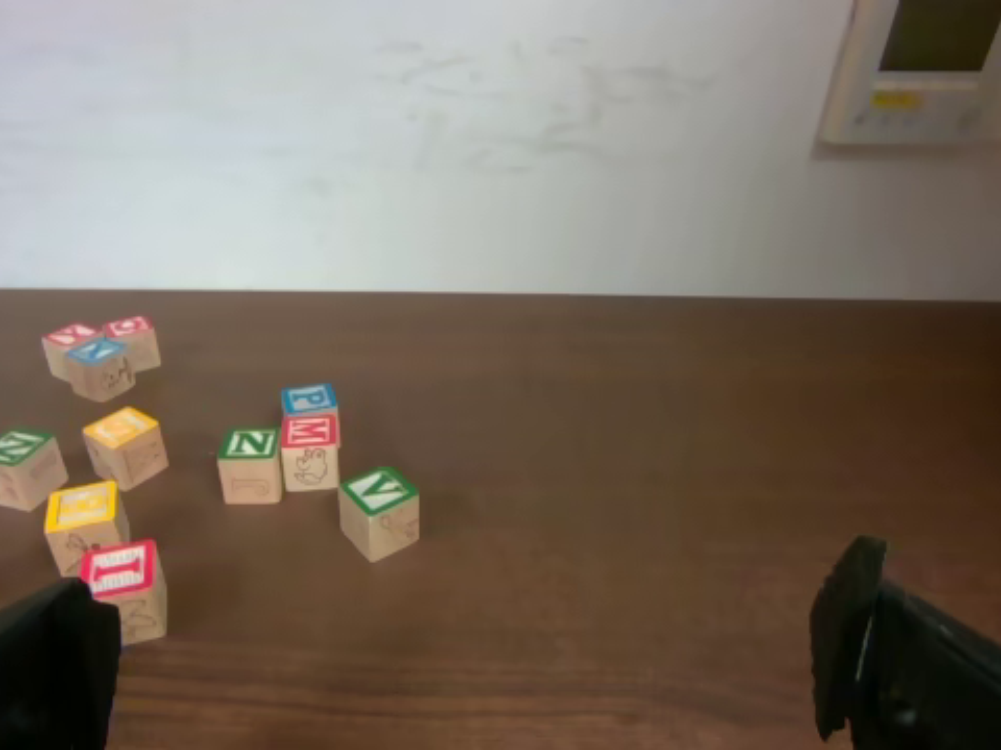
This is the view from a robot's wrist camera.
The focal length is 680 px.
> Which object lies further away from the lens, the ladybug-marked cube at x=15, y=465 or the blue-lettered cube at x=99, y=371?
the blue-lettered cube
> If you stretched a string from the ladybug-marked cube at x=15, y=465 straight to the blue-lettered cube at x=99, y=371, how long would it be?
4 inches
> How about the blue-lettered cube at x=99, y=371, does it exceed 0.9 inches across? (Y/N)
Y
